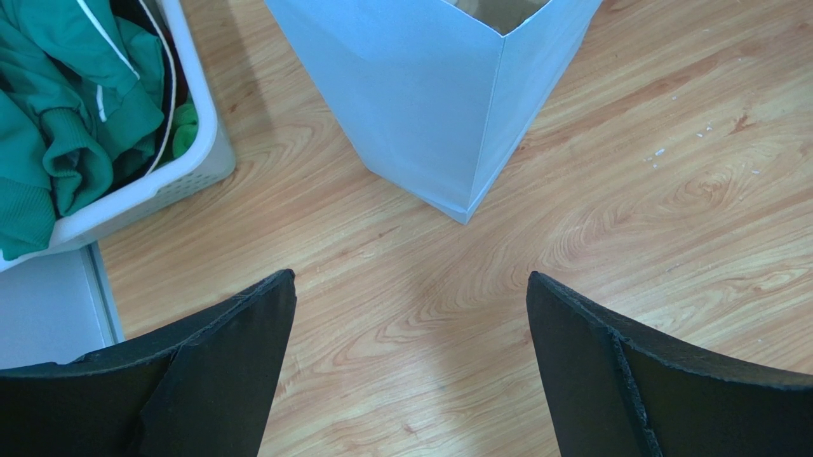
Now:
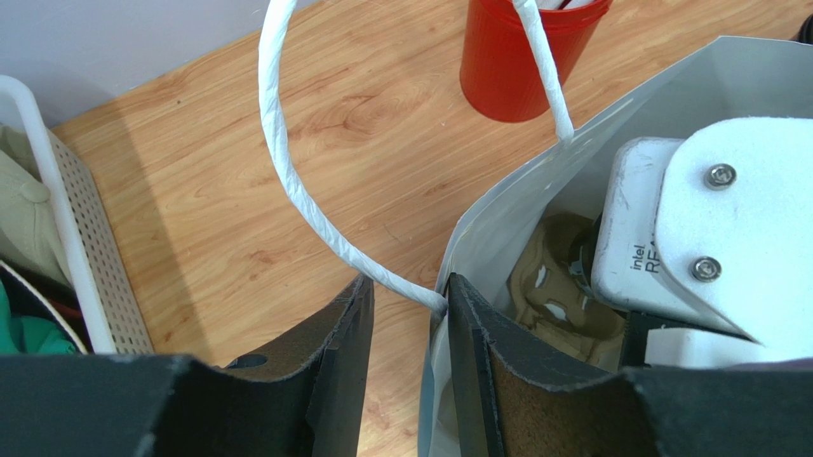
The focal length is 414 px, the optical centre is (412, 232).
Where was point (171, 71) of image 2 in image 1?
out of view
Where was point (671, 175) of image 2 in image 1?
out of view
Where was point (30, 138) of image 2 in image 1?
out of view
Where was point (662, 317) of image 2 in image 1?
out of view
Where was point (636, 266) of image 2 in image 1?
out of view
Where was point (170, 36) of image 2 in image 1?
out of view
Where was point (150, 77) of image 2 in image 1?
out of view
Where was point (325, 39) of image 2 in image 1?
out of view
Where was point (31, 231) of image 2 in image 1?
out of view
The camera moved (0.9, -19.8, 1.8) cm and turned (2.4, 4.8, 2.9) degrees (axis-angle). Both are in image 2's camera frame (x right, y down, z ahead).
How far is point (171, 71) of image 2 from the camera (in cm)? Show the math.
Same point in image 1: out of view, so can't triangulate
Depth ~ 44.9 cm
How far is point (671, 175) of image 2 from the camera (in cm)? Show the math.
Same point in image 1: out of view, so can't triangulate
Depth ~ 8.9 cm
